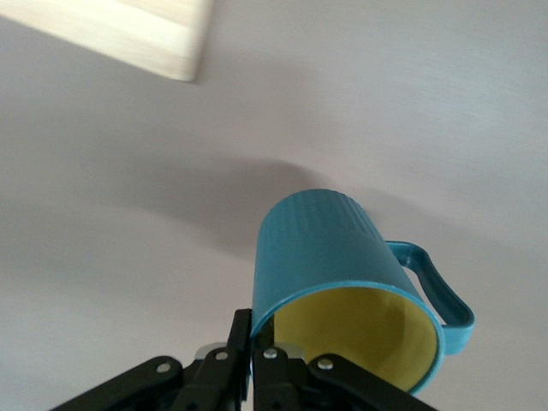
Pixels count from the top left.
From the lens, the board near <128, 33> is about 9 inches away.
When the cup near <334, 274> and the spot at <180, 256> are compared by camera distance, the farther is the spot at <180, 256>.
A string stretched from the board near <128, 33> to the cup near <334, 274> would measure 9 inches.
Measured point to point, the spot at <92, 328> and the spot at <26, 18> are 11 inches apart.
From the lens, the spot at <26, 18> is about 9 inches away.
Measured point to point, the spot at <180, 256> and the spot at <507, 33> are 12 inches apart.
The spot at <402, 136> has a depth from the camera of 10 inches.
